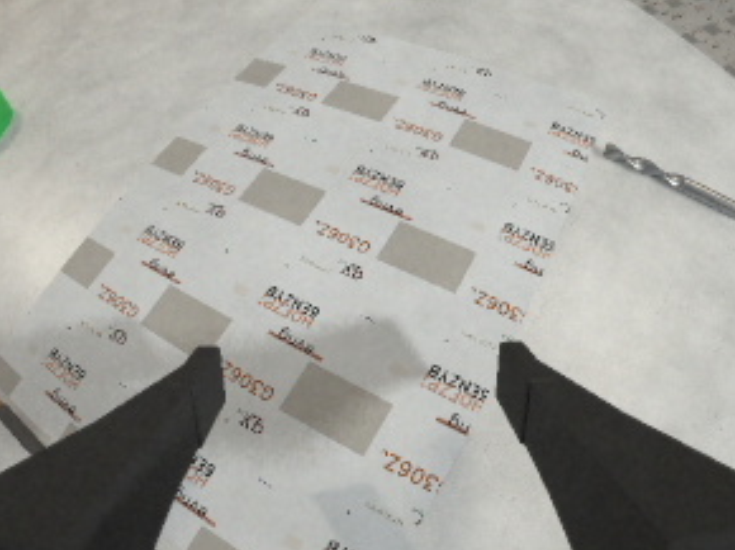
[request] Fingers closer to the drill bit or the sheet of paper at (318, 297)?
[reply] the sheet of paper
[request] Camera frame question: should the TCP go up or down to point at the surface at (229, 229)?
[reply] up
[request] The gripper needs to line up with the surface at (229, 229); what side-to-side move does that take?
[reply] left 62 mm
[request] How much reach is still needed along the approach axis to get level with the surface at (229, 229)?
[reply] 90 mm
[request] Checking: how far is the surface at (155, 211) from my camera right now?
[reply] 262 mm
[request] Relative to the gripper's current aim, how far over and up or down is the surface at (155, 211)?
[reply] left 104 mm and up 42 mm
